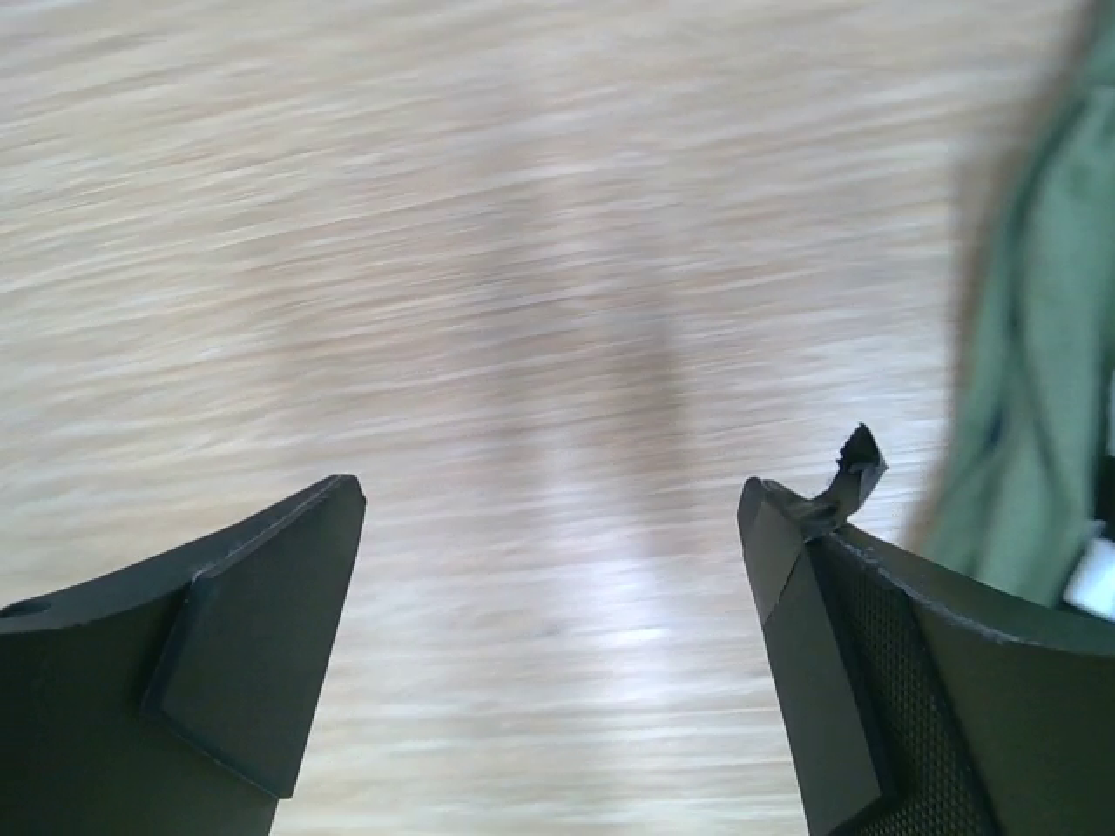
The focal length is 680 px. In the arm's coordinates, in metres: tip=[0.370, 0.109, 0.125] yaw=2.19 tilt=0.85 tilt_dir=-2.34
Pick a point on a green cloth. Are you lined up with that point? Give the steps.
Green cloth: at (1013, 523)
Where the gripper would land if lowered straight down: (610, 452)
Error right in the picture ≈ 0.139 m
Error up in the picture ≈ -0.022 m
Picture right, in the arm's axes = (cos(yaw), sin(yaw)) = (cos(2.19), sin(2.19)) = (-0.580, 0.814)
Picture up, in the arm's axes = (-sin(yaw), cos(yaw)) = (-0.814, -0.580)
Move = error right × picture right + error up × picture up = 0.139 × (-0.580, 0.814) + (-0.022) × (-0.814, -0.580) = (-0.063, 0.126) m
New position = tip + move = (0.370, 0.109) + (-0.063, 0.126) = (0.307, 0.235) m
Distance to move = √((-0.063)² + 0.126²) = 0.141 m
Lined up (within 0.02 m)? 0.141 ≥ 0.02, so no
